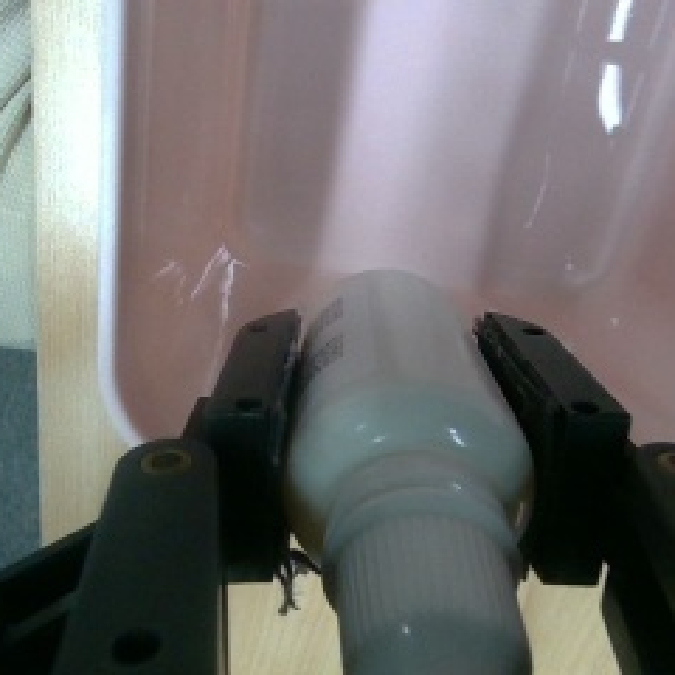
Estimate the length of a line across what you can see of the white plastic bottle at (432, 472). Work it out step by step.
True size ≈ 3.0 cm
Opposite edges: (288, 472), (530, 472)
Size in the image = 530 - 288 = 242 px
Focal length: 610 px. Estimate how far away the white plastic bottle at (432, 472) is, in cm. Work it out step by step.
Depth = focal length × true size / size in the image = 610 × 3.0 / 242 = 7.6 cm
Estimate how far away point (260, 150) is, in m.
0.21
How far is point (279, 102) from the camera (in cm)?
20.1
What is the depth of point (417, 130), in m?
0.21
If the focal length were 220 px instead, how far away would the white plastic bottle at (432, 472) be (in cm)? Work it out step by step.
Depth = focal length × true size / size in the image = 220 × 3.0 / 242 = 2.7 cm
